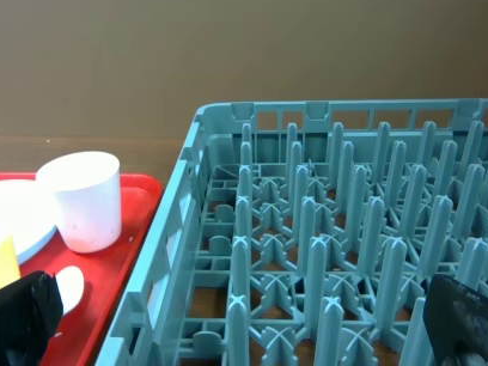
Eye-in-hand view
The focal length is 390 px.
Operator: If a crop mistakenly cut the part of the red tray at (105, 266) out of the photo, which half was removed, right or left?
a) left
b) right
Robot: a
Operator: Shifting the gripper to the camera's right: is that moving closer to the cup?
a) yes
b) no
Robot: b
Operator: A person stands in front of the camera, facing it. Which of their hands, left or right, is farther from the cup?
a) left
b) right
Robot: a
